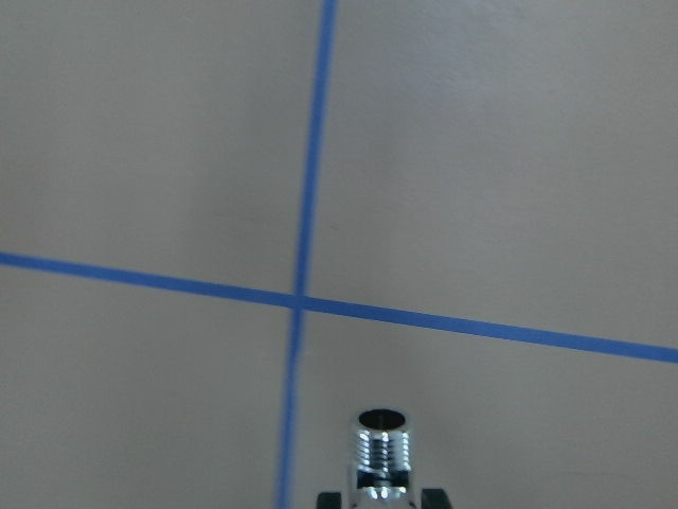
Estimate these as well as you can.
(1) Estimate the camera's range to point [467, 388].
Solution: Around 341 millimeters.
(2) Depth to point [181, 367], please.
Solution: I'd estimate 362 millimeters.
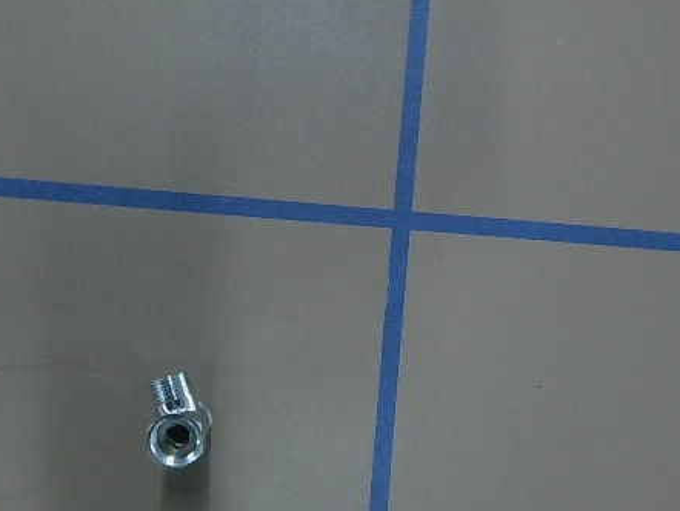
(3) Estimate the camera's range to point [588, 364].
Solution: Around 390 millimeters.
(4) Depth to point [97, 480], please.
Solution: I'd estimate 368 millimeters.
